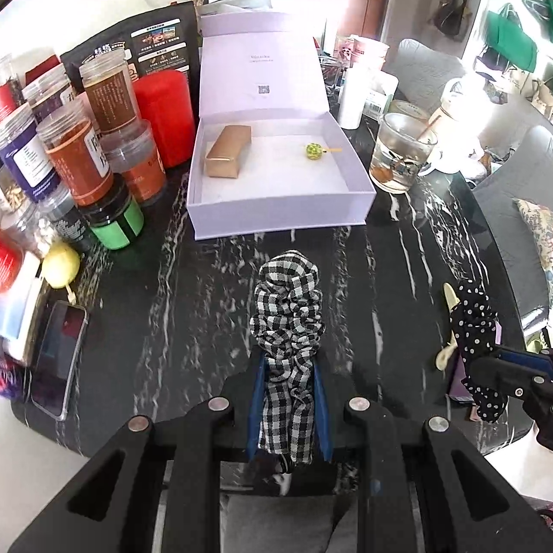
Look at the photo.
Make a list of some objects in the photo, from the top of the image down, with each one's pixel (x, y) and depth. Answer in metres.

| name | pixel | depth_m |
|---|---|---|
| lavender gift box | [261, 71] | 0.357 |
| red plastic container | [163, 96] | 0.264 |
| clear drinking glass | [402, 148] | 0.290 |
| plastic spice jar | [131, 152] | 0.256 |
| brown cardboard box | [224, 159] | 0.329 |
| plastic spice jar | [117, 219] | 0.263 |

